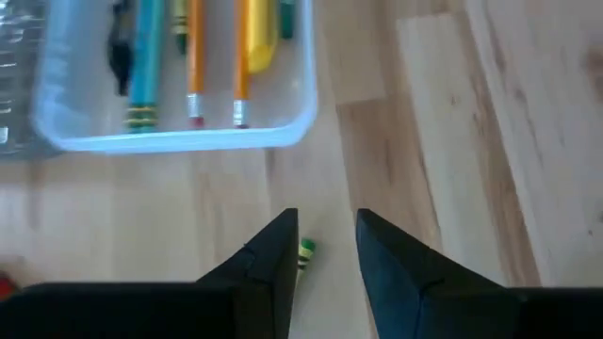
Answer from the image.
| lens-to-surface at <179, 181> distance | 0.175 m |
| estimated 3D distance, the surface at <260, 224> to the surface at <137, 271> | 0.072 m |
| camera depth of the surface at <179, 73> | 0.188 m |
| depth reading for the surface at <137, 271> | 0.165 m |
